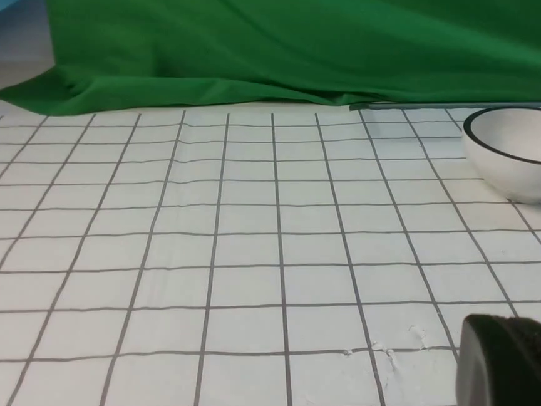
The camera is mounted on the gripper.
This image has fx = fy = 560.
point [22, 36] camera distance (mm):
905
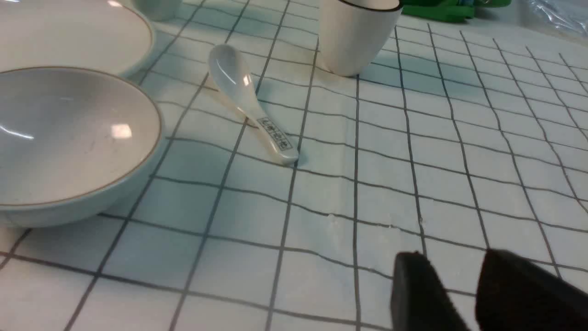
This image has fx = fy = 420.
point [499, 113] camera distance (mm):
438
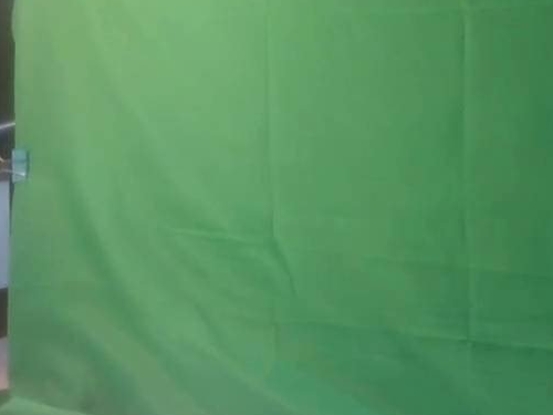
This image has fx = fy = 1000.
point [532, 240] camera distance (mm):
739
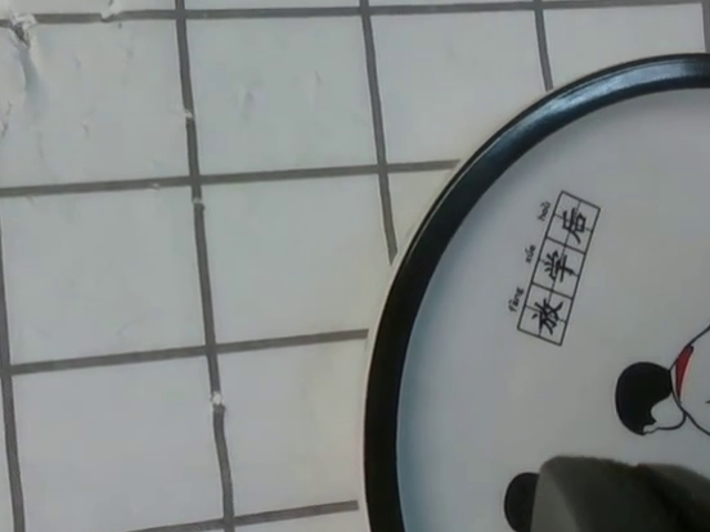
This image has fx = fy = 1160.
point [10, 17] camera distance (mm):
255
